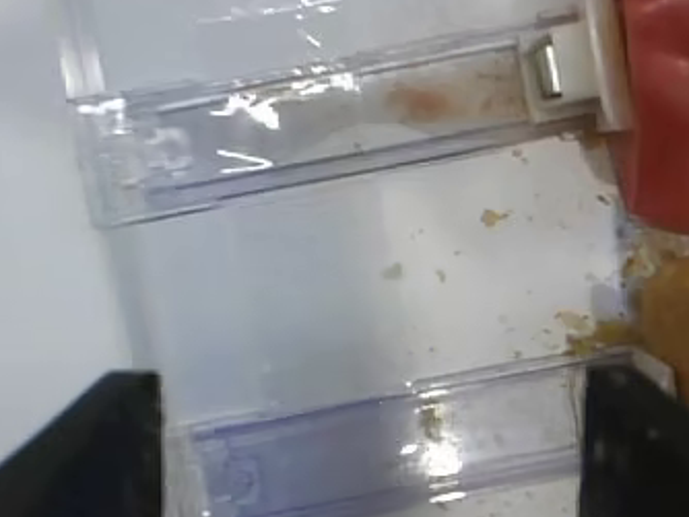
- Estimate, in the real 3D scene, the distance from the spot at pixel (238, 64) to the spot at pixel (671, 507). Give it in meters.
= 0.232
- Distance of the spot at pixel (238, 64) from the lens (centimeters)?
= 30.1
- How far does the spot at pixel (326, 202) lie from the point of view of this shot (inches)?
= 12.0
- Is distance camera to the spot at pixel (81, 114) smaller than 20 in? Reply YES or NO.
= YES
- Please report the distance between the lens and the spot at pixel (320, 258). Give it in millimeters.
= 306
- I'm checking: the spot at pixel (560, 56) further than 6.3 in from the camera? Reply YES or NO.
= YES
